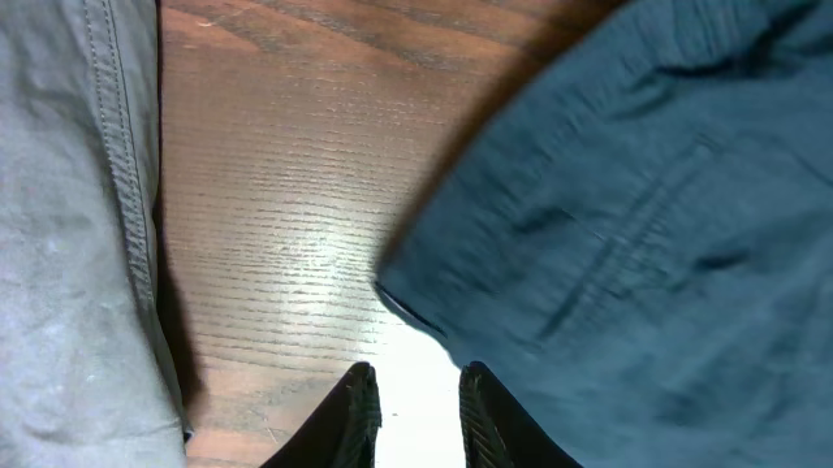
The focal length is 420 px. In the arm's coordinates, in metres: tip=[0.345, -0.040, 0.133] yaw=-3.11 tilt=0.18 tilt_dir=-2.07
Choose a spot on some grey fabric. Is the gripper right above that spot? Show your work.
Grey fabric: pixel (91, 404)
Spot straight below the gripper: (393, 219)
Gap right in the picture ≈ -0.156 m
Gap up in the picture ≈ -0.087 m
Picture right, in the arm's axes = (cos(yaw), sin(yaw)) = (cos(-3.11), sin(-3.11)) = (-1.000, -0.032)
Picture up, in the arm's axes = (-sin(yaw), cos(yaw)) = (0.032, -1.000)
Move = gap right × picture right + gap up × picture up = -0.156 × (-1.000, -0.032) + (-0.087) × (0.032, -1.000) = (0.153, 0.092) m
Goal = tip + move = (0.345, -0.040) + (0.153, 0.092) = (0.498, 0.052) m
Distance to move = √(0.153² + 0.092²) = 0.179 m
Lined up (within 0.02 m)? 0.179 ≥ 0.02, so no
